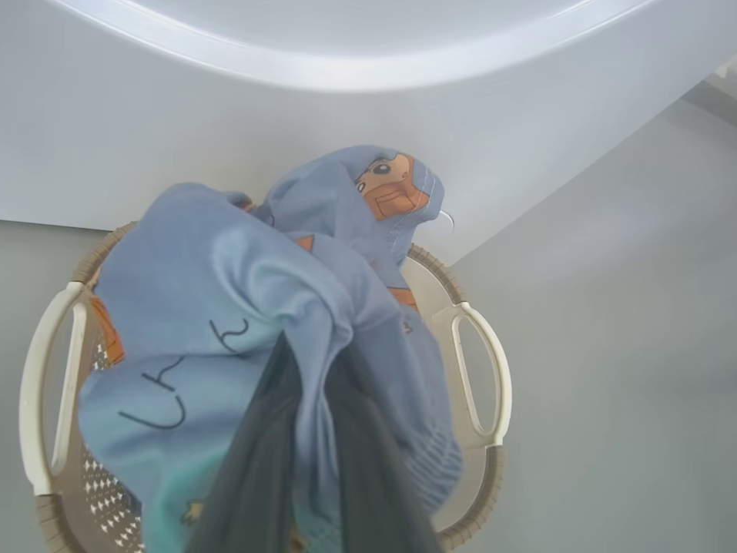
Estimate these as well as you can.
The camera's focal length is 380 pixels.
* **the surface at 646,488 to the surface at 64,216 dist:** 29.1 inches.
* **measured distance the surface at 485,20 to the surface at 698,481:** 27.5 inches.
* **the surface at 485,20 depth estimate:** 8.2 inches.
